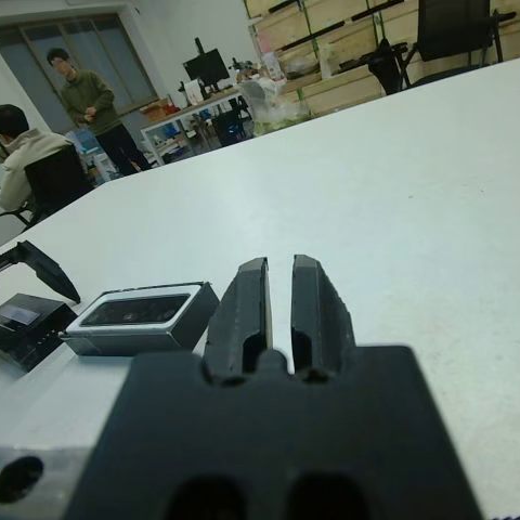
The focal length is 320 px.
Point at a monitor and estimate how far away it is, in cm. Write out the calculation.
Location: (208, 67)
Endpoints: (191, 77), (223, 61)
Apparent span = √((223 - 191)² + (77 - 61)²) = 36 px
True span ≈ 39.2 cm
Distance from the camera = focal length × true span / apparent span = 320 × 39.2 / 36 = 348.4 cm
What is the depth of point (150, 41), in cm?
418.7
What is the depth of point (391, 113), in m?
0.48
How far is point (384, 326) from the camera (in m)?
0.17
